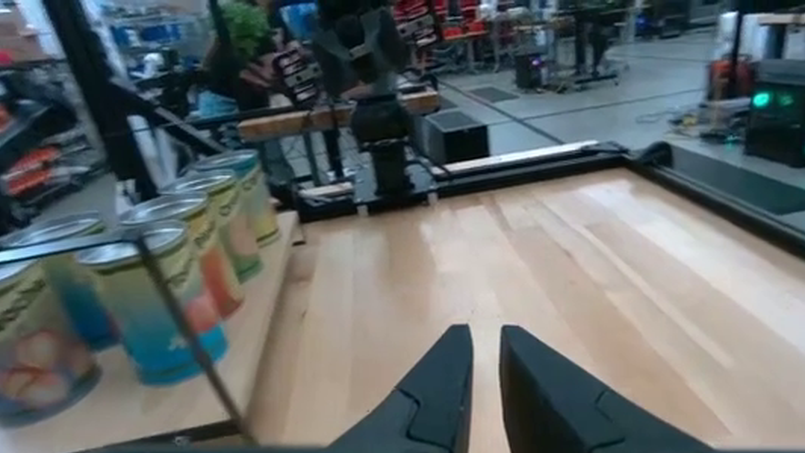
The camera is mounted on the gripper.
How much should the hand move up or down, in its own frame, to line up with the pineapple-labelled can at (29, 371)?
Shift 4.6 in down.
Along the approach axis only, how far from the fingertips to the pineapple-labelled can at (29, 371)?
7.1 in ahead.
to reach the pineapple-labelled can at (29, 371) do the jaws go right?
no
